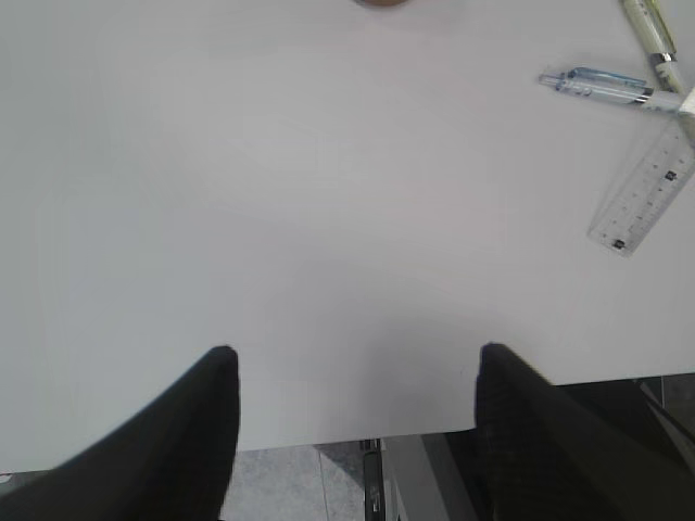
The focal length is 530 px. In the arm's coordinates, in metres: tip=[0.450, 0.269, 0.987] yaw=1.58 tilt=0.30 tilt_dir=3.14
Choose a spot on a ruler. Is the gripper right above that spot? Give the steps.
Ruler: pixel (665, 170)
Where the gripper would land: (351, 268)
Gap right in the picture ≈ 0.191 m
Gap up in the picture ≈ 0.064 m
Picture right, in the arm's axes = (cos(yaw), sin(yaw)) = (cos(1.58), sin(1.58)) = (-0.009, 1.000)
Picture up, in the arm's axes = (-sin(yaw), cos(yaw)) = (-1.000, -0.009)
Move = gap right × picture right + gap up × picture up = 0.191 × (-0.009, 1.000) + 0.064 × (-1.000, -0.009) = (-0.066, 0.190) m
Goal = tip + move = (0.450, 0.269) + (-0.066, 0.190) = (0.384, 0.459) m
Distance to move = √((-0.066)² + 0.190²) = 0.201 m
Lined up (within 0.02 m)? 0.201 ≥ 0.02, so no
